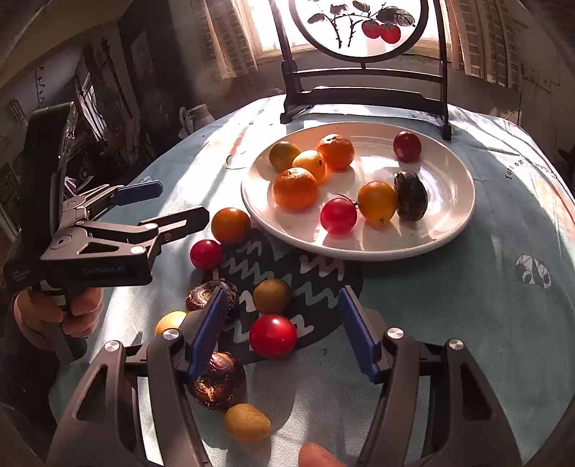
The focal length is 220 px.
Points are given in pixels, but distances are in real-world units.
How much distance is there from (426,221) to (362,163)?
120 millimetres

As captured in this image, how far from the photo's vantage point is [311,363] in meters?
0.128

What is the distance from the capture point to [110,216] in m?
0.340

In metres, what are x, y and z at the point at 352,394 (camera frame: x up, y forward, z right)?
(-0.099, 0.105, 0.042)

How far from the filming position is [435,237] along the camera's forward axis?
0.150 meters

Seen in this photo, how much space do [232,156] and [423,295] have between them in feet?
1.145

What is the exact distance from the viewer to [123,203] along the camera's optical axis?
17.6 cm

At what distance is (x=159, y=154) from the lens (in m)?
1.694

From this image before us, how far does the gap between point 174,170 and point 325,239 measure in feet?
1.119

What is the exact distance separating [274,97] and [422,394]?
2.653 feet

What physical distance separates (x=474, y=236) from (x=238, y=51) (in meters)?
1.290

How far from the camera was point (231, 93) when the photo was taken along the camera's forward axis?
1.188 metres

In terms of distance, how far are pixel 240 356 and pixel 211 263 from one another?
0.297 feet

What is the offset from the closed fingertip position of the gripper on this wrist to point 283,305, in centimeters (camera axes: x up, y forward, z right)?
(-1.3, 2.0, -0.2)

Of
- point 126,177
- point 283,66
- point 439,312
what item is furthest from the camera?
point 126,177

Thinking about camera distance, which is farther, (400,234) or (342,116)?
(342,116)

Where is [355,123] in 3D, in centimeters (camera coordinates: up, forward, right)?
(17.1, 29.8, 10.9)

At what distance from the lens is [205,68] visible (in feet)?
3.062

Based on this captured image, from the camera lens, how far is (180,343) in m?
0.070

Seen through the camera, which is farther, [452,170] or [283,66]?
[283,66]

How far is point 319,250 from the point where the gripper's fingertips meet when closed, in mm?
38

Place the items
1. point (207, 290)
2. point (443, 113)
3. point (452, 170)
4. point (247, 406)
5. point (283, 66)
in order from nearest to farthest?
point (247, 406)
point (207, 290)
point (452, 170)
point (443, 113)
point (283, 66)

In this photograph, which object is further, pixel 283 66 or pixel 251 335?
pixel 283 66

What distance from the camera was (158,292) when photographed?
0.639 feet

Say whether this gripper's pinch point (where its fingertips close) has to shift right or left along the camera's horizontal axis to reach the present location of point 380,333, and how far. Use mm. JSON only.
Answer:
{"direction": "right", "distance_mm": 37}

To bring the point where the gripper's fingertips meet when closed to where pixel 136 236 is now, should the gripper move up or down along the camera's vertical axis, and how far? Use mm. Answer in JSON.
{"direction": "up", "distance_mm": 35}

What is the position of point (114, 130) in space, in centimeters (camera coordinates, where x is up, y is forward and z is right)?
(128.2, 189.2, -209.5)
